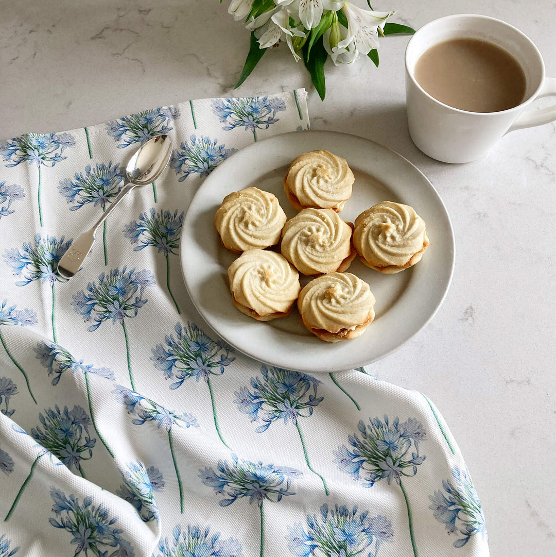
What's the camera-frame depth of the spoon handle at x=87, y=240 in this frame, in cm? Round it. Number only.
66

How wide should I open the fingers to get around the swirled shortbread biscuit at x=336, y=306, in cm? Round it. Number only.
5

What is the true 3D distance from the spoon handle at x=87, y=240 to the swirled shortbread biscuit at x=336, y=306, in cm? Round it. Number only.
21

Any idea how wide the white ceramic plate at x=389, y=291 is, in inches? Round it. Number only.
8

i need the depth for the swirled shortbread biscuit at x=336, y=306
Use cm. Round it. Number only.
60

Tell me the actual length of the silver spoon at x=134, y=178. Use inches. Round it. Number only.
6

